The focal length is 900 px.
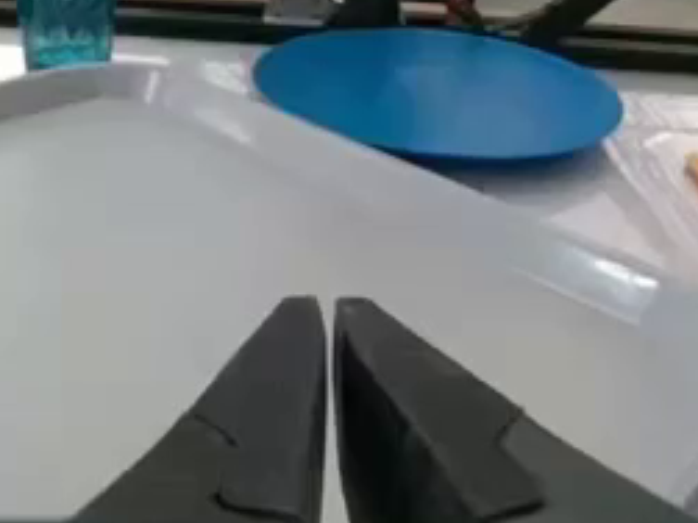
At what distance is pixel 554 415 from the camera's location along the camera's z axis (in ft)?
1.187

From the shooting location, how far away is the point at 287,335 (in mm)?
92

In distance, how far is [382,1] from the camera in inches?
28.72

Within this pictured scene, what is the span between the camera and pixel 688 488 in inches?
12.06

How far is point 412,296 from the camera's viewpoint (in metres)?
0.433

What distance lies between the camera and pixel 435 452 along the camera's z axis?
70mm
